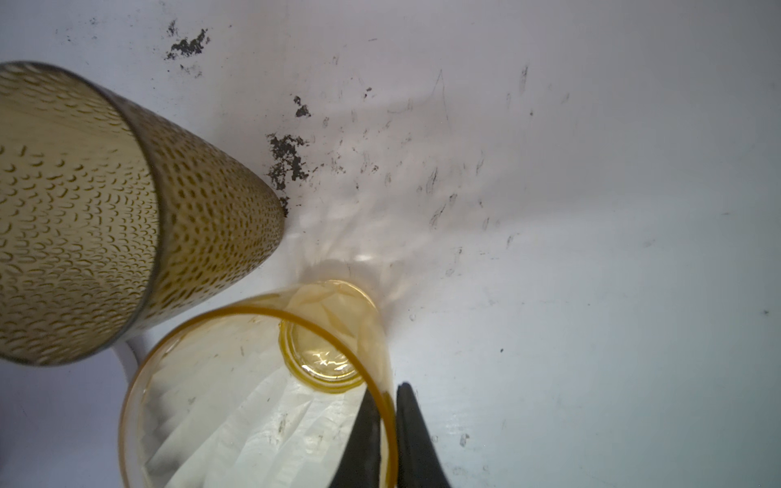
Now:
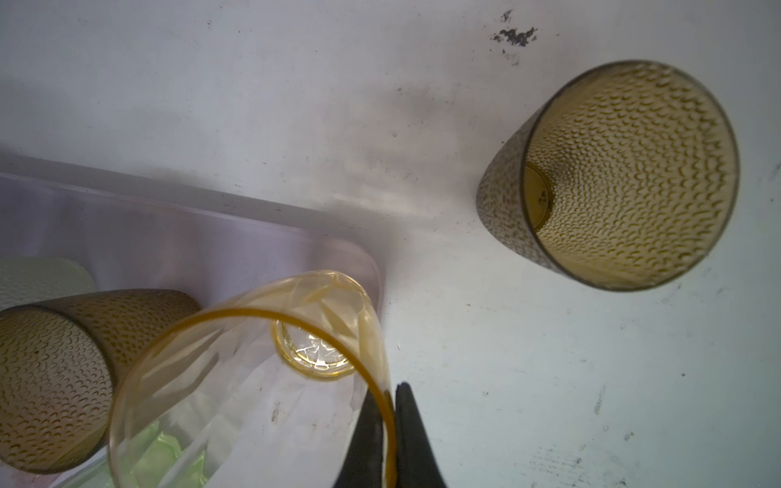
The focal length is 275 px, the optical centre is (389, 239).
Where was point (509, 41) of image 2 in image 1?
[184, 54]
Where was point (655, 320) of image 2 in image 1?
[448, 297]
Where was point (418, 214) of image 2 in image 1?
hidden
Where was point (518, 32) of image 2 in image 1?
[189, 40]
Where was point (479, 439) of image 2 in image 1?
out of view
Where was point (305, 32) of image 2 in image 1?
out of view
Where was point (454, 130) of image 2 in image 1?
hidden
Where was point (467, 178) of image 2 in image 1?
hidden
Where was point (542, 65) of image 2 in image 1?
[226, 64]
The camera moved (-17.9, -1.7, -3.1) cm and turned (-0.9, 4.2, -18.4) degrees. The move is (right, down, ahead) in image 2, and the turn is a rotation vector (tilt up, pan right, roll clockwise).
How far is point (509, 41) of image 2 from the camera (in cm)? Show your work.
Same point in image 1: (184, 54)
Lens distortion: small, but non-square pixels can throw off triangulation
Depth by eye ≈ 18.8 cm
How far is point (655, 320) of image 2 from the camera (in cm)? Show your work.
Same point in image 1: (448, 297)
Lens distortion: small
Without the rotation = (448, 297) rotated by (0.9, -4.2, 18.4) degrees = (407, 304)
Parallax in x = 407 - 655 = -248 px
Pixels from centre = 407 - 389 = 18 px
Depth = (focal length · move right - pixels from centre · move ahead) / parallax = (275 · (-17.9) - 18 · (-3.1)) / (-248) = (-4922.5 - (-55.8)) / (-248) = -4866.7 / (-248) = 19.6 cm
